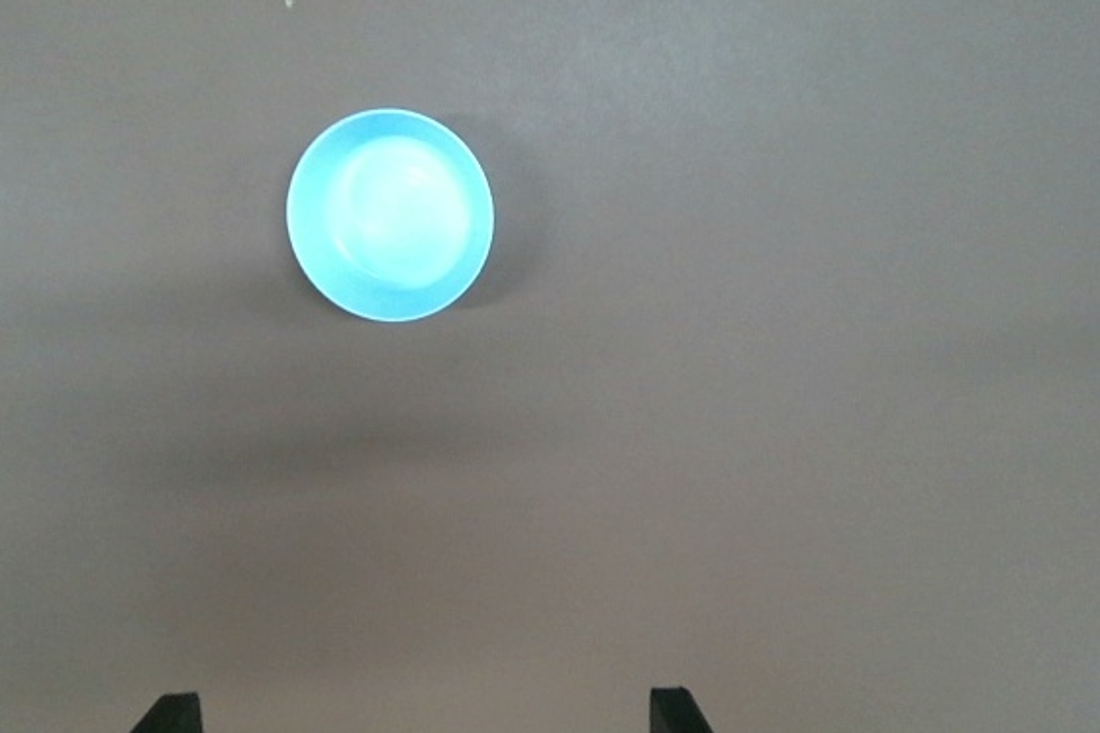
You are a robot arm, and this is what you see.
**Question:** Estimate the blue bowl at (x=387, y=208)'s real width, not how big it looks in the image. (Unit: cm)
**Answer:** 12.3 centimetres

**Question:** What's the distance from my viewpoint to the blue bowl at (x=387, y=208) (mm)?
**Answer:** 472 millimetres

